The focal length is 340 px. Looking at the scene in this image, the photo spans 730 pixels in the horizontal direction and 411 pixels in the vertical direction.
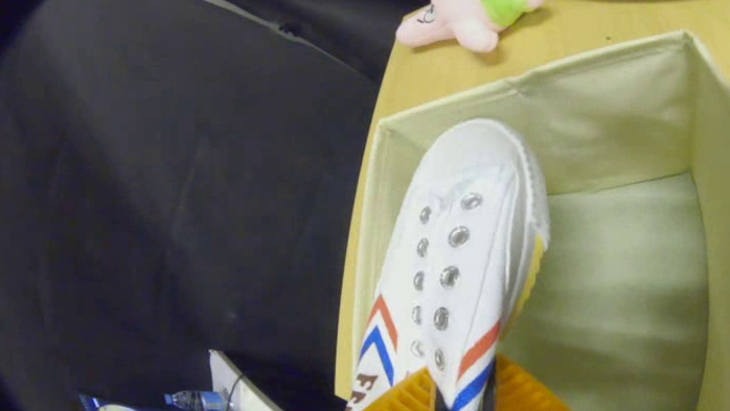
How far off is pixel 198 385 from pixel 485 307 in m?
1.00

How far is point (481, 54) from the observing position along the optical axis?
0.44 meters

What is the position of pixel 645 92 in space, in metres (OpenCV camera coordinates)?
(0.143, -0.076, 0.124)

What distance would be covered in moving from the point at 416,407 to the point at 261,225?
2.667ft

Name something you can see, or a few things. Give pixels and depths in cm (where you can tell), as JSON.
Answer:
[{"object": "white canvas shoe", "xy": [456, 255]}, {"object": "plush toy", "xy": [472, 4], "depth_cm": 35.9}]

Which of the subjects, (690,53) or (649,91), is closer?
(690,53)

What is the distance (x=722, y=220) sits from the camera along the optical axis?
0.351 feet

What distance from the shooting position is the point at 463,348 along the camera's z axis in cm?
10.4

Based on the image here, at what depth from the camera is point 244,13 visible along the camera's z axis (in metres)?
0.70

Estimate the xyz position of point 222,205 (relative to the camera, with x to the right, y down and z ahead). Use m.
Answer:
(-0.361, -0.006, 0.787)

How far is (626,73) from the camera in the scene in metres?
0.12

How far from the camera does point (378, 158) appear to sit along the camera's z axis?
0.23 meters

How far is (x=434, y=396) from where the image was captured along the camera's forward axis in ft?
0.32

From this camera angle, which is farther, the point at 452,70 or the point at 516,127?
the point at 452,70

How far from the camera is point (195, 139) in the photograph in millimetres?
714

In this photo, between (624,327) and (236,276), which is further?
(236,276)

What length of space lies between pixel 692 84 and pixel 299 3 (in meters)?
0.83

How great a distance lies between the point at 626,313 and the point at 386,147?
23.1 centimetres
